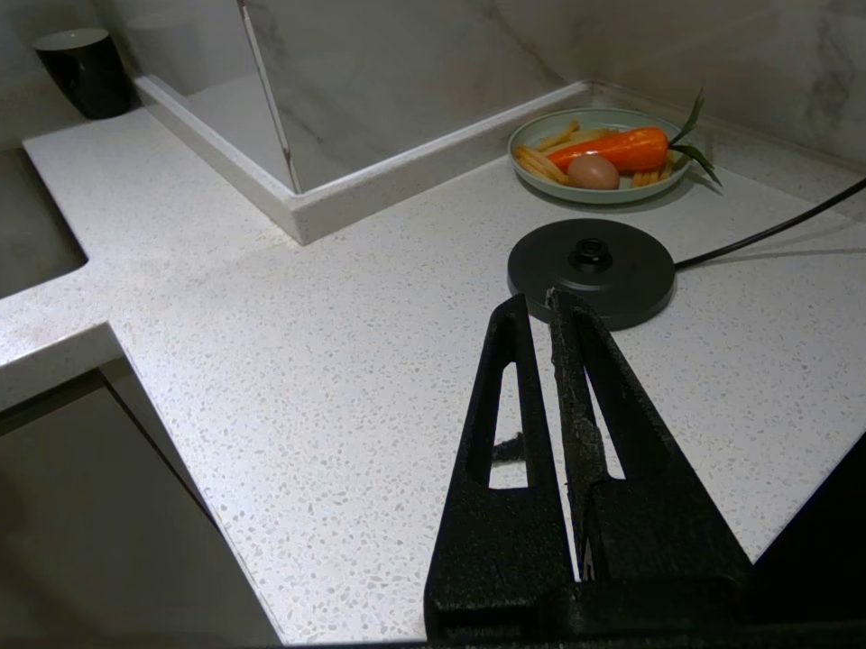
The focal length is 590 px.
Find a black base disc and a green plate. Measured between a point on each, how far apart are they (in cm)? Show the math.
Black base disc: pixel (594, 258), depth: about 47.0 cm
Green plate: pixel (594, 118), depth: about 65.8 cm
Gap across the image: about 18.3 cm
Depth gap = 65.8 - 47.0 = 18.8 cm
Total distance = sqrt(gap across the image^2 + depth gap^2) = sqrt(18.3^2 + 18.8^2) = 26.2 cm
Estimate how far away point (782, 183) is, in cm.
57.9
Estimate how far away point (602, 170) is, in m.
0.563
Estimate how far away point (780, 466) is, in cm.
35.5
